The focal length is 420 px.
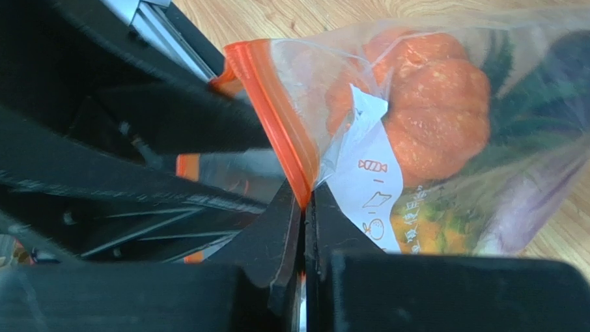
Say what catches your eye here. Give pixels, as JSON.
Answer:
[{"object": "orange strip", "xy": [279, 114]}, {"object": "purple eggplant", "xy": [576, 71]}]

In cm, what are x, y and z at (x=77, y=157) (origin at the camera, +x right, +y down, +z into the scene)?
(-6.7, -0.3, 13.0)

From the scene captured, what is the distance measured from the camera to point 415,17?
0.36m

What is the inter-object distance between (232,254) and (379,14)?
355mm

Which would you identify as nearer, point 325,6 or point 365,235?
point 365,235

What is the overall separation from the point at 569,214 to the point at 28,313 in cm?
35.2

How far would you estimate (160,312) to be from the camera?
0.107 feet

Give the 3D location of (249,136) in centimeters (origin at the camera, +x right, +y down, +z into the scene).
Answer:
(-1.9, -1.3, 17.5)

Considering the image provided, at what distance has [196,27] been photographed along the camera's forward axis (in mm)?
572

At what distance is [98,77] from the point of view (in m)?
0.16

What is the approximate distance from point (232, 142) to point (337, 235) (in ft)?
0.32

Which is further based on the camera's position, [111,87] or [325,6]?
[325,6]

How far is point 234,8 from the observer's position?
1.662 feet

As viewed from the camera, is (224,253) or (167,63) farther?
(167,63)

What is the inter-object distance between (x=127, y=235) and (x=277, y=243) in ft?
0.30

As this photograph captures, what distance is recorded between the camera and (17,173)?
117mm

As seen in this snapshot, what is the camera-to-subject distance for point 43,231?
5.54 inches

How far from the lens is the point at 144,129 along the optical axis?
0.18 m
